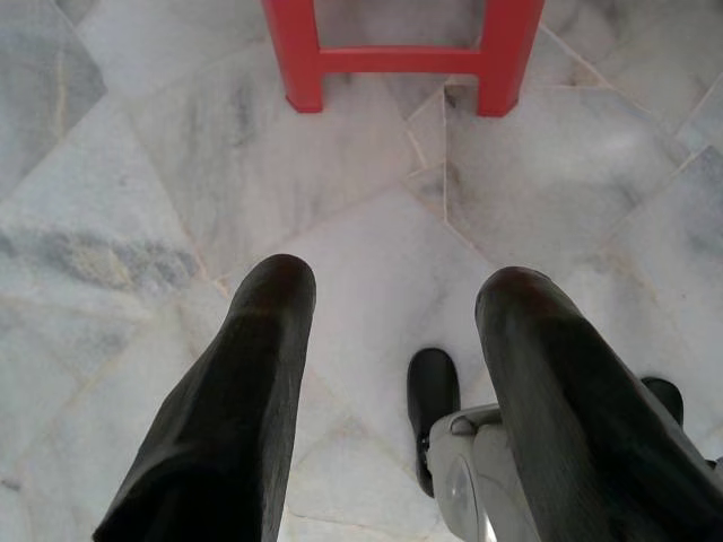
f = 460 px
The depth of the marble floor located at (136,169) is 69.6 cm.
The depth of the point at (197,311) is 66.3 cm.
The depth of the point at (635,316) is 62.1 cm.
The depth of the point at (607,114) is 64.7 cm.
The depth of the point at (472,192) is 64.9 cm.
